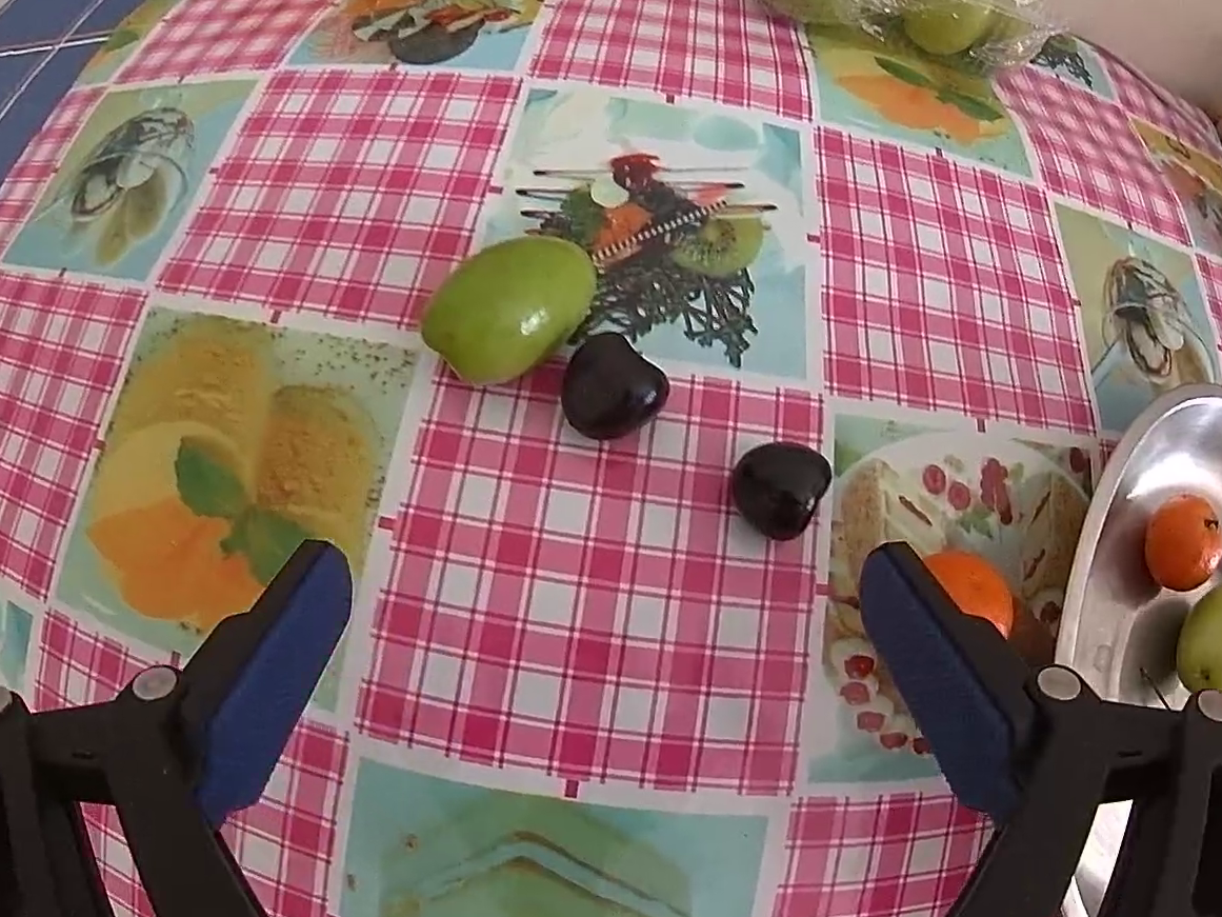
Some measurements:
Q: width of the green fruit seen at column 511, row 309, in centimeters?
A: 3.7 cm.
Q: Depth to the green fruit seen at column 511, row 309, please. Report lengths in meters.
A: 0.175 m.
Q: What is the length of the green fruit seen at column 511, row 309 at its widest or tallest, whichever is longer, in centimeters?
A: 5.1 cm.
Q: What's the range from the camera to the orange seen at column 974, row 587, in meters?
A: 0.145 m.
